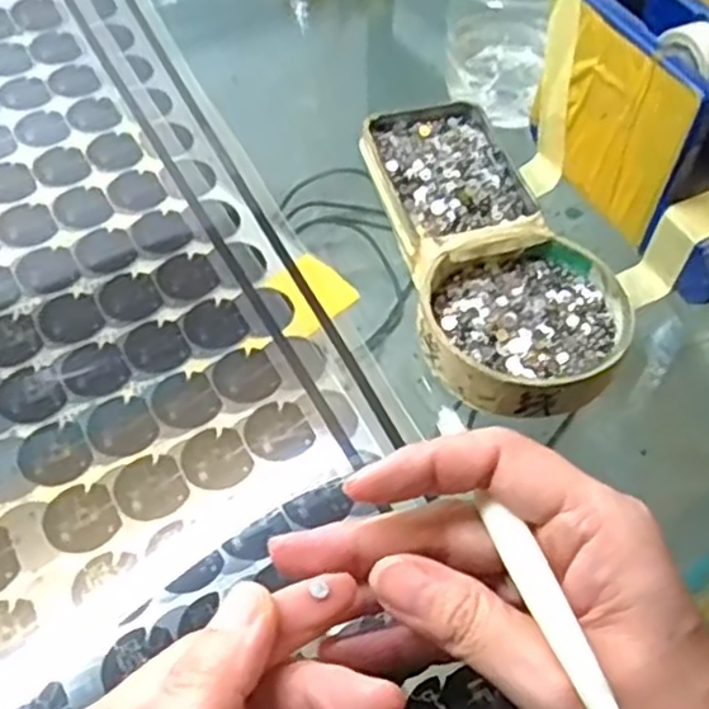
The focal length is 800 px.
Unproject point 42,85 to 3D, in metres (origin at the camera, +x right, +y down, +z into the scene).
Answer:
(-0.154, -0.131, 0.429)

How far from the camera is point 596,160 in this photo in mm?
365

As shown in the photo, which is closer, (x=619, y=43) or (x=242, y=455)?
(x=242, y=455)

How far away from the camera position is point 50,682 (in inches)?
9.58

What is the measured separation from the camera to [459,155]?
0.39 meters

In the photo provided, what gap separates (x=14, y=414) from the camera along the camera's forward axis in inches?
12.07

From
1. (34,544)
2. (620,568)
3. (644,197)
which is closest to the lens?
(620,568)

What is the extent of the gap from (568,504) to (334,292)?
165mm

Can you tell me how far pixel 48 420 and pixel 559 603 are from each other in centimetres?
20.1

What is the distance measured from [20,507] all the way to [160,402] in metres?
0.06

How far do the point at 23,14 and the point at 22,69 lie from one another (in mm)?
44

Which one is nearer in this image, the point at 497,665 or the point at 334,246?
the point at 497,665

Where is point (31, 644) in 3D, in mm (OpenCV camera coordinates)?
(-101, 92, 251)

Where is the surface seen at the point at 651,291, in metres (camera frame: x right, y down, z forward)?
(0.132, -0.027, 0.354)

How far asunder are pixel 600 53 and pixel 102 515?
268 millimetres

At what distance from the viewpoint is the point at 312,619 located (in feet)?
0.67

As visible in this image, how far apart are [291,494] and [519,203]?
0.18 metres

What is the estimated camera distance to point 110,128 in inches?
16.19

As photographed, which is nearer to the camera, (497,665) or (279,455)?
(497,665)

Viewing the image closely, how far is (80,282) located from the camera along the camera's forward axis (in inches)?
13.71

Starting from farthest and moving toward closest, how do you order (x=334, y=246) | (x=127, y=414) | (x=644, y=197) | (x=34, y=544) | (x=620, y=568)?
(x=334, y=246) > (x=644, y=197) > (x=127, y=414) > (x=34, y=544) > (x=620, y=568)

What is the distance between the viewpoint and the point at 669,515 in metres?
0.47

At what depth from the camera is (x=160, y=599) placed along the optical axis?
26.0 cm
